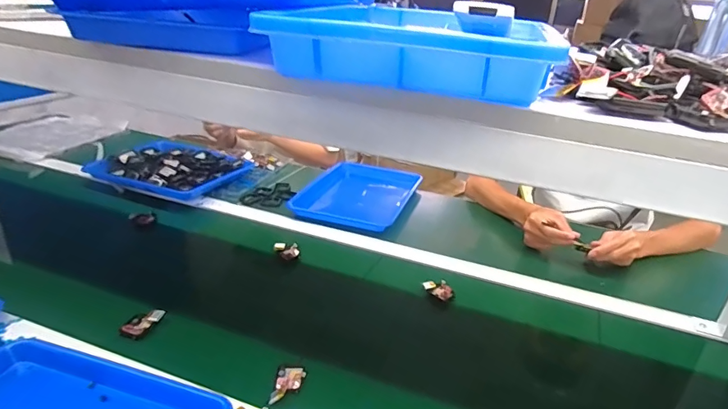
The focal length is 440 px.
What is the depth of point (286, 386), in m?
0.583
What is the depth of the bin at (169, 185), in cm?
113.6
